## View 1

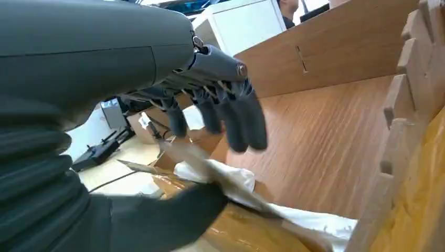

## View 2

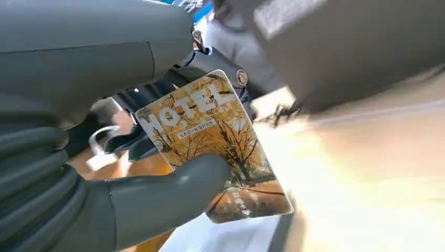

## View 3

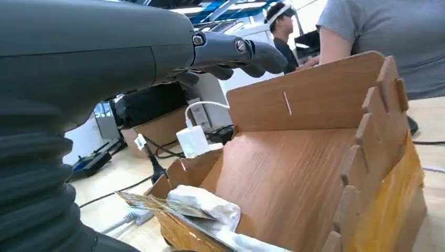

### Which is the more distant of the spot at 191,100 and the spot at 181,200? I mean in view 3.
The spot at 191,100

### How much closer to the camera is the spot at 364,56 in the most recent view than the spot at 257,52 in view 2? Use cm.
54.6 centimeters

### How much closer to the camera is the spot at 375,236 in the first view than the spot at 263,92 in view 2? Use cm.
68.1 centimeters

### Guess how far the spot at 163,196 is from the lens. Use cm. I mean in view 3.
24.7 centimeters

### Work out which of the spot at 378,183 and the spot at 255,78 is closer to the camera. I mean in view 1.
The spot at 378,183

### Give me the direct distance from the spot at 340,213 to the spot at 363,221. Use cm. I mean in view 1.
6.1 centimeters

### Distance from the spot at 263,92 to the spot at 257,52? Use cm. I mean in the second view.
12.9 centimeters

